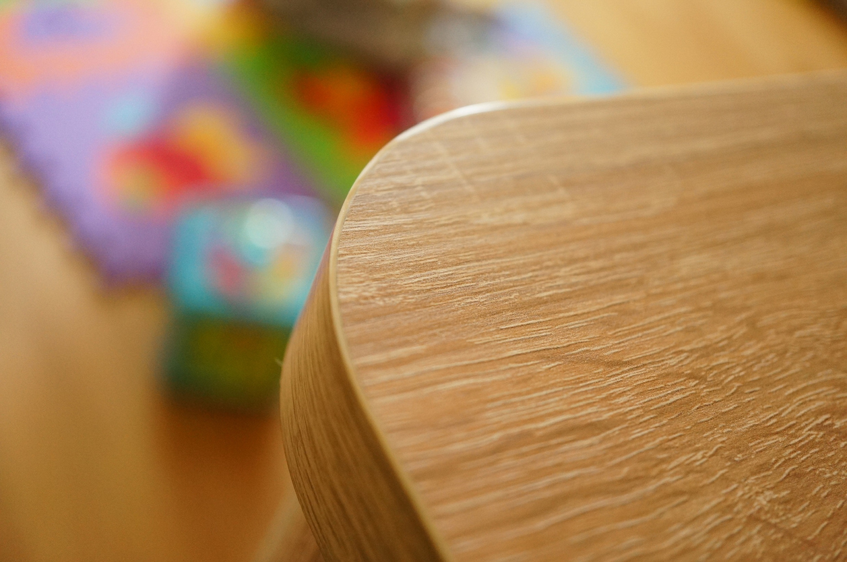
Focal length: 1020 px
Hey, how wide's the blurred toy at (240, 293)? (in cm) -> ~11.6cm.
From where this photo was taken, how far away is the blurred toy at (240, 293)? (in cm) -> ~85.5cm.
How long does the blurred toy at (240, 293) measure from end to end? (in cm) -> ~18.0cm.
